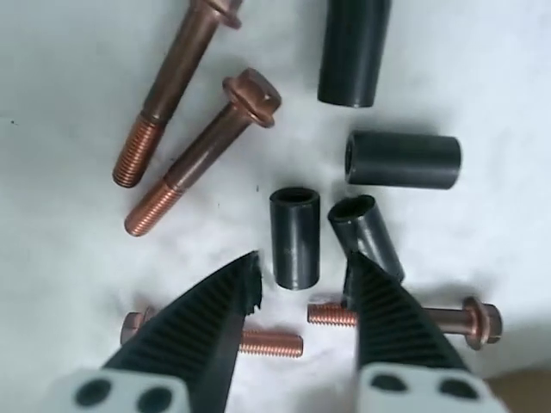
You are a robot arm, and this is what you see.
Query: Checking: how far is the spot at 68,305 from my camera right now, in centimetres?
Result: 16.5 cm
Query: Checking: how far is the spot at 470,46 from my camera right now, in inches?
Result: 4.9 in
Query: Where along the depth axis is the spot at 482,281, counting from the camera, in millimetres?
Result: 160 mm
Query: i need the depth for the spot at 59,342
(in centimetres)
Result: 17.4 cm
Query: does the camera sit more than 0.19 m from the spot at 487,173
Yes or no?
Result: no
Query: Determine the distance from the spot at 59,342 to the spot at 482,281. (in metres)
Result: 0.184 m
